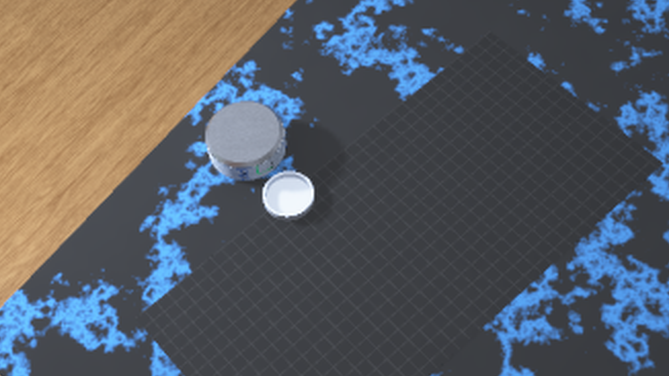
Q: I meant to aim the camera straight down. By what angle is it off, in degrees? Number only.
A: 30
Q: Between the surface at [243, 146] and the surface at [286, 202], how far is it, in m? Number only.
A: 0.074
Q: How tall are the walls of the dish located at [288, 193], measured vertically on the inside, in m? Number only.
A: 0.008
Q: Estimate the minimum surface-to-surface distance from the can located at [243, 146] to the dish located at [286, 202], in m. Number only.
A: 0.009
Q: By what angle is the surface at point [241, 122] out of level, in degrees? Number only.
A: 0
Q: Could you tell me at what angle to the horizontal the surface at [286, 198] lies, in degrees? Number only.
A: 1
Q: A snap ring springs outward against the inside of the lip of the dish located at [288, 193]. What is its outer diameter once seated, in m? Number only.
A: 0.049
